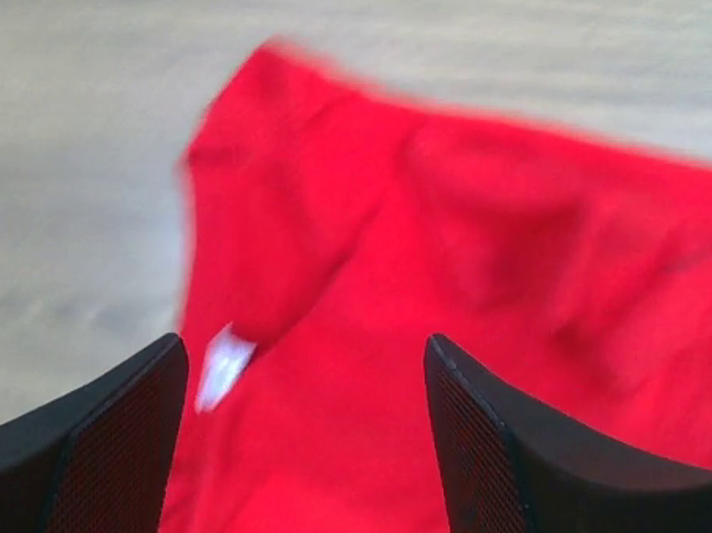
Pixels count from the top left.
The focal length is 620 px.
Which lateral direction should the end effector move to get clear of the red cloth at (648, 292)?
left

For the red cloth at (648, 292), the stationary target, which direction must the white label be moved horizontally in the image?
right

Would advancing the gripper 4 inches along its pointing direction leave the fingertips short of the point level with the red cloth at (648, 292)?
no

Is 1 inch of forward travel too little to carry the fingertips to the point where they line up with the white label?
yes

